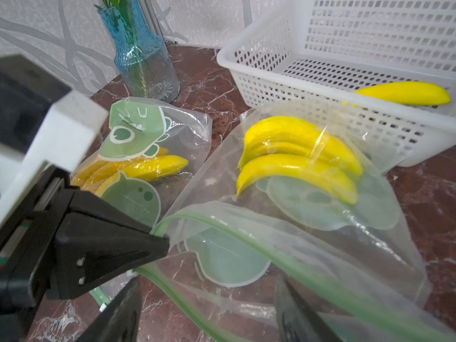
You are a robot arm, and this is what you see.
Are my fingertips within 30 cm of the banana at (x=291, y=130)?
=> yes
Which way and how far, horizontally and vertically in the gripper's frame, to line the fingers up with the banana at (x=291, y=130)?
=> 11.1 cm to the right, then 2.0 cm up
